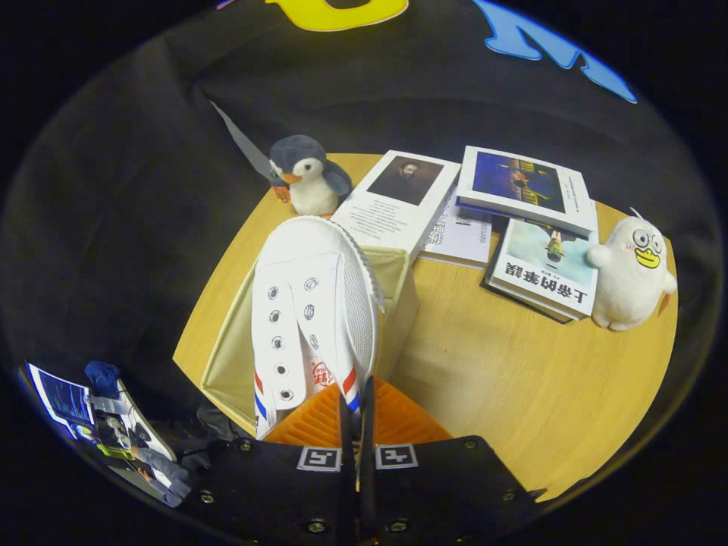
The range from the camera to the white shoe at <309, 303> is 12.6 cm.
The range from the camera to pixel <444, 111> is 45.4 cm.
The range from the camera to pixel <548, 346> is 30.3 cm.
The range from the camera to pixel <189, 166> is 69.2 cm.
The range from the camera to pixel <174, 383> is 78.1 cm.
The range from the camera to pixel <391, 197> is 43.6 cm.
